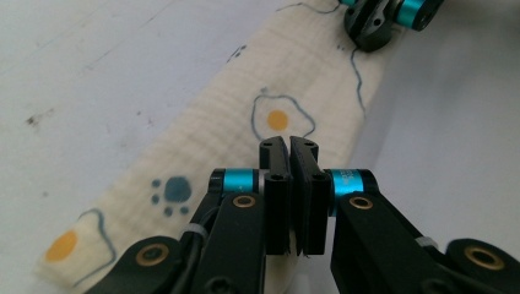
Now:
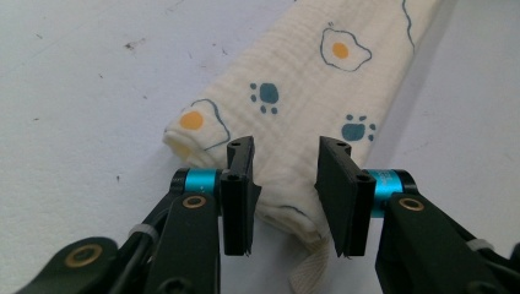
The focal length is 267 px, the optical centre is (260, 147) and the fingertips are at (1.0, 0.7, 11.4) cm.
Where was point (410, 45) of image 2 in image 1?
[360, 110]
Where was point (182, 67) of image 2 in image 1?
[96, 148]
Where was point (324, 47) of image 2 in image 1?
[256, 119]
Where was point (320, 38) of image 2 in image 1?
[251, 110]
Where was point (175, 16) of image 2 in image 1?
[95, 76]
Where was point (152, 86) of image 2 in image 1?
[56, 177]
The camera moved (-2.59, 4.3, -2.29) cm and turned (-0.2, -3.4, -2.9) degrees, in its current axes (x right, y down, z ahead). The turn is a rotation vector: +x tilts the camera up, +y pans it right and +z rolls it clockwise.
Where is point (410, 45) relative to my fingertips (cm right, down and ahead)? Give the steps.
Same point in image 1: (360, 110)
Lens distortion: small
Corrected for the turn = (360, 110) rotated by (0.2, 3.4, 2.9) degrees = (380, 114)
Parallax in y = 114 - 45 = 69 px
Pixels from centre = 114 - 147 = -33 px
Depth = (focal length * move down - pixels from centre * move ahead) / parallax = (267 * 4.3 - (-33) * (-2.29)) / 69 = (1148.1 - 75.57) / 69 = 1072.53 / 69 = 15.5 cm
Right of the camera = (x - centre x) * depth / focal length = (410 - 260) * 15.5 / 267 = 8.7 cm
Down from the camera = (y - centre y) * depth / focal length = (45 - 147) * 15.5 / 267 = -5.9 cm
Offset = (right, down, depth) - fingertips = (8.7, -5.9, 15.5) - (1.0, 0.7, 11.4) = (7.7, -6.6, 4.1) cm
Between the fingers? no
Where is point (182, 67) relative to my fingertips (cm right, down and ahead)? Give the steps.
Same point in image 1: (96, 148)
Lens distortion: small
Corrected for the turn = (96, 148) rotated by (0.2, 3.4, 2.9) degrees = (117, 139)
Parallax in y = 139 - 67 = 72 px
Pixels from centre = 139 - 147 = -8 px
Depth = (focal length * move down - pixels from centre * move ahead) / parallax = (267 * 4.3 - (-8) * (-2.29)) / 72 = (1148.1 - 18.32) / 72 = 1129.78 / 72 = 15.7 cm
Right of the camera = (x - centre x) * depth / focal length = (182 - 260) * 15.7 / 267 = -4.6 cm
Down from the camera = (y - centre y) * depth / focal length = (67 - 147) * 15.7 / 267 = -4.7 cm
Offset = (right, down, depth) - fingertips = (-4.6, -4.7, 15.7) - (1.0, 0.7, 11.4) = (-5.6, -5.4, 4.3) cm
Between the fingers? no
